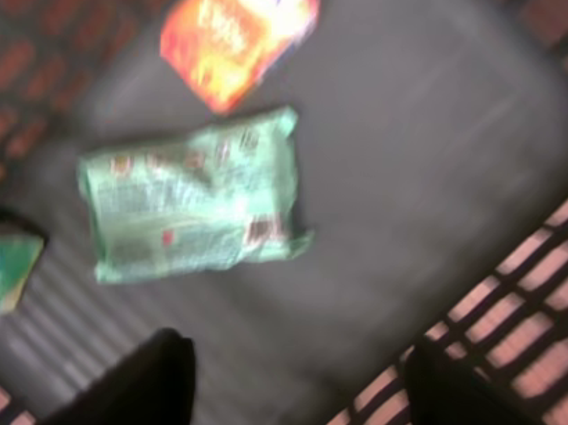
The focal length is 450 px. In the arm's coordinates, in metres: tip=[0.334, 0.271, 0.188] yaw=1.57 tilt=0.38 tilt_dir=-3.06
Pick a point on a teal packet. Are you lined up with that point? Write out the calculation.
Teal packet: pixel (190, 197)
Spot straight below the gripper: (303, 230)
Gap right in the picture ≈ -0.061 m
Gap up in the picture ≈ 0.021 m
Picture right, in the arm's axes = (cos(yaw), sin(yaw)) = (cos(1.57), sin(1.57)) = (0.001, 1.000)
Picture up, in the arm's axes = (-sin(yaw), cos(yaw)) = (-1.000, 0.001)
Move = gap right × picture right + gap up × picture up = -0.061 × (0.001, 1.000) + 0.021 × (-1.000, 0.001) = (-0.021, -0.061) m
Target = tip + move = (0.334, 0.271) + (-0.021, -0.061) = (0.313, 0.210) m
Length of the move = √((-0.021)² + (-0.061)²) = 0.065 m
Lined up (within 0.02 m)? 0.065 ≥ 0.02, so no
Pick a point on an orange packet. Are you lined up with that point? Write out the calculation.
Orange packet: pixel (245, 14)
Spot straight below the gripper: (303, 230)
Gap right in the picture ≈ -0.030 m
Gap up in the picture ≈ 0.117 m
Picture right, in the arm's axes = (cos(yaw), sin(yaw)) = (cos(1.57), sin(1.57)) = (0.001, 1.000)
Picture up, in the arm's axes = (-sin(yaw), cos(yaw)) = (-1.000, 0.001)
Move = gap right × picture right + gap up × picture up = -0.030 × (0.001, 1.000) + 0.117 × (-1.000, 0.001) = (-0.117, -0.030) m
Target = tip + move = (0.334, 0.271) + (-0.117, -0.030) = (0.217, 0.241) m
Length of the move = √((-0.117)² + (-0.030)²) = 0.121 m
Lined up (within 0.02 m)? 0.121 ≥ 0.02, so no
